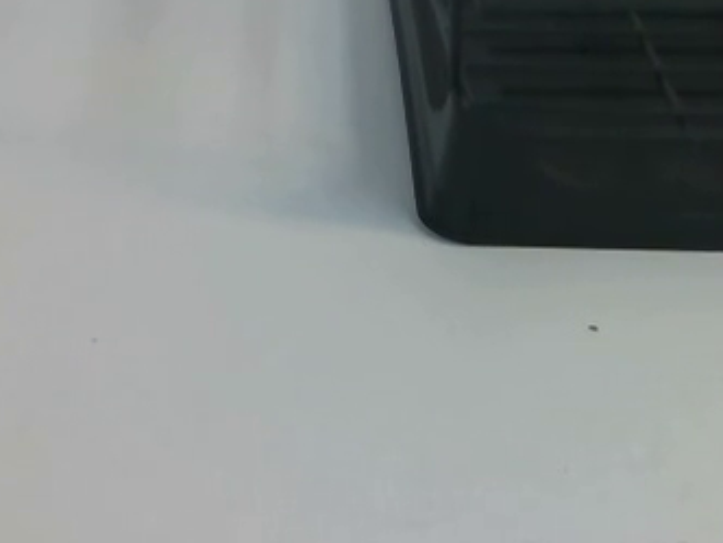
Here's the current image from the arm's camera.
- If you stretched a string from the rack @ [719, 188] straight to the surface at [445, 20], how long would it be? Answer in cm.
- 9.7 cm
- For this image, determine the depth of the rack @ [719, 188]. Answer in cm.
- 39.0 cm
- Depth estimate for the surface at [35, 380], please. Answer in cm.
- 34.9 cm
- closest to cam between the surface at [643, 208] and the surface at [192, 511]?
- The surface at [192, 511]
